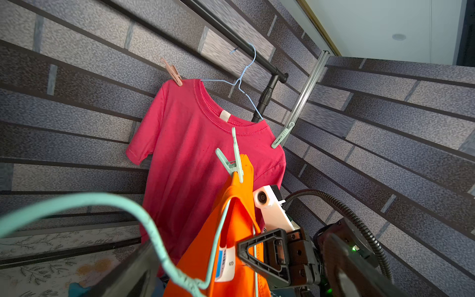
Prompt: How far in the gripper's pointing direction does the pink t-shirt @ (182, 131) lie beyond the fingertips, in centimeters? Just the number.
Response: 39.6

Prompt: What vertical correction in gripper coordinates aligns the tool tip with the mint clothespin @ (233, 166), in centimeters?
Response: down 8.1

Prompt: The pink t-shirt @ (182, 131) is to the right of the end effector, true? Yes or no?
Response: No

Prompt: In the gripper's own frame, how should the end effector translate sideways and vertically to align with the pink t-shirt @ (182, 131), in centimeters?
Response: left 17.0, down 9.5

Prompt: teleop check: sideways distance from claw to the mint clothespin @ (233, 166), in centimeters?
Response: left 1.2

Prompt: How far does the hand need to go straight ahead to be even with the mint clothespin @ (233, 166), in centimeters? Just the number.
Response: 19.9

